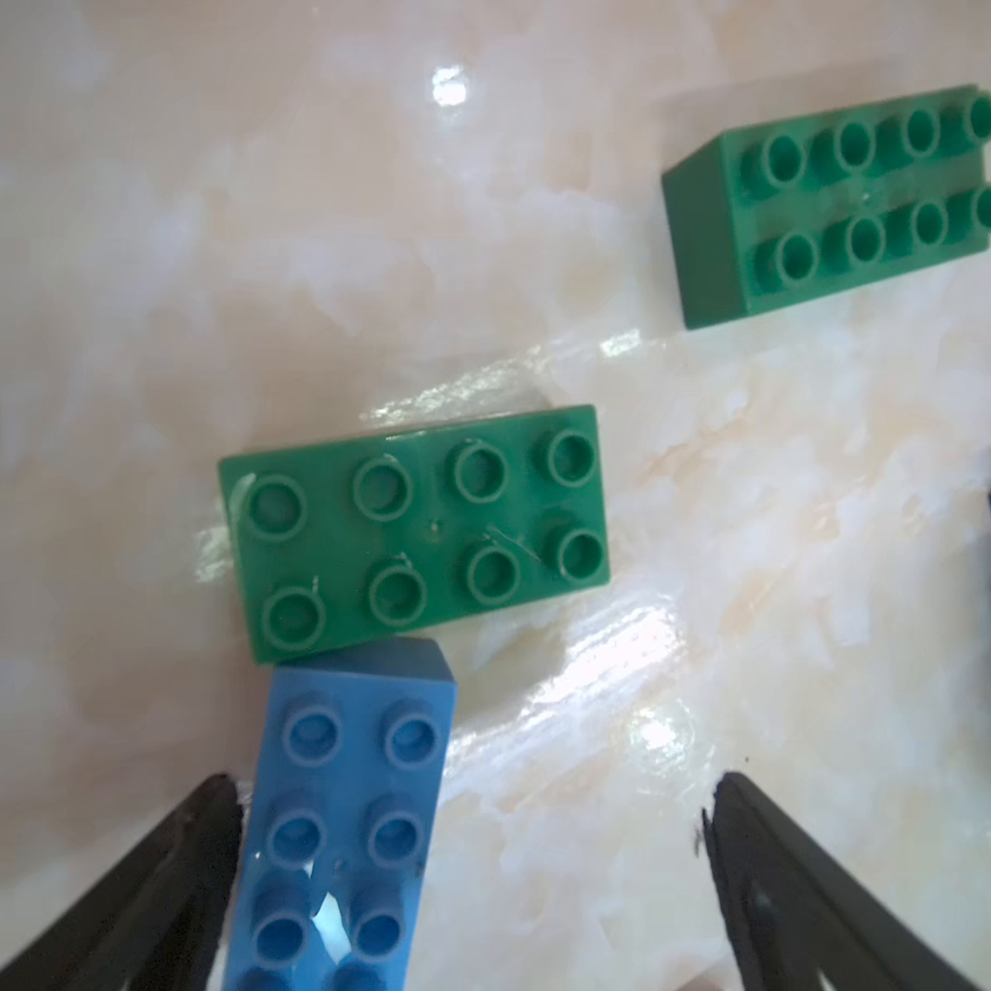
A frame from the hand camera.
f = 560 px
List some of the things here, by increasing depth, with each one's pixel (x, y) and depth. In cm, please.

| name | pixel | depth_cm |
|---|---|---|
| blue toy brick | [351, 764] | 8.5 |
| green toy brick | [337, 544] | 8.9 |

